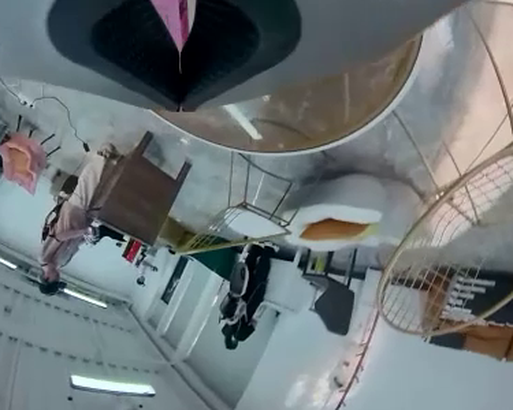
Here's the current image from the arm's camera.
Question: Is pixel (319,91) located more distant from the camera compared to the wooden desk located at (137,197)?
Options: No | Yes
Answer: No

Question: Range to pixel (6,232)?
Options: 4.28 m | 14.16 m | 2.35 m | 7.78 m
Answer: 2.35 m

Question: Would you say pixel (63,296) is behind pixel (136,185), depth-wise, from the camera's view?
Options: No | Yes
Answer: Yes

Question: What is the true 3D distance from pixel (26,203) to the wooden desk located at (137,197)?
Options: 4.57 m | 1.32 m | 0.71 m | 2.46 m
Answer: 4.57 m

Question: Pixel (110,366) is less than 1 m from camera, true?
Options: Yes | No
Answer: No

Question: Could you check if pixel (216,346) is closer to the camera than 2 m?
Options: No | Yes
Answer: No

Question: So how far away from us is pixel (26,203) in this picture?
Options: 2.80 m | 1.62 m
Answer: 2.80 m

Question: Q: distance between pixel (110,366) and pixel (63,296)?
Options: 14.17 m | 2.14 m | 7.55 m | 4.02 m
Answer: 2.14 m

